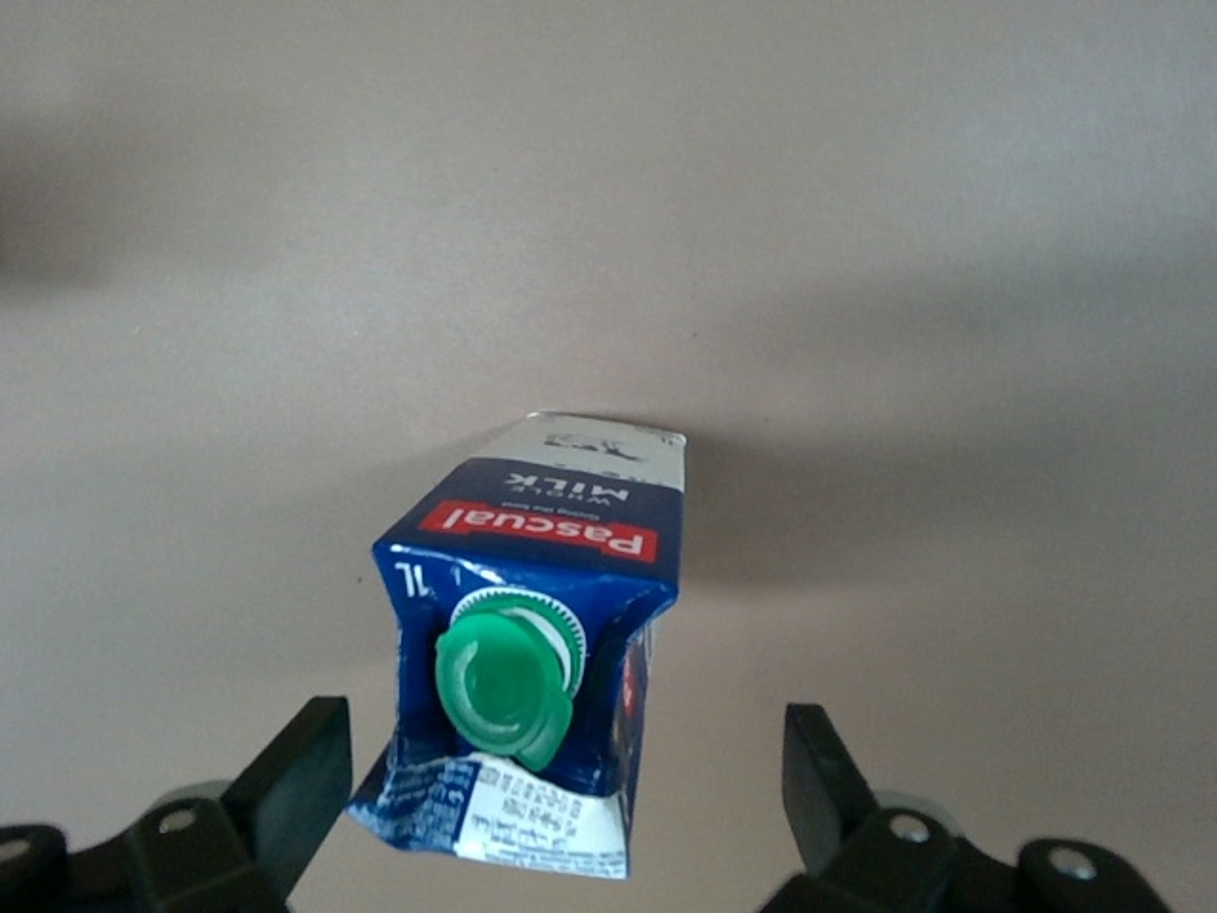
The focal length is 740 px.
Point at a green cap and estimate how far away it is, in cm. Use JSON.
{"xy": [514, 647], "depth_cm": 15.0}
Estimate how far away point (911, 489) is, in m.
0.337
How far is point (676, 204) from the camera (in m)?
0.318
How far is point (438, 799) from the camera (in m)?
0.158
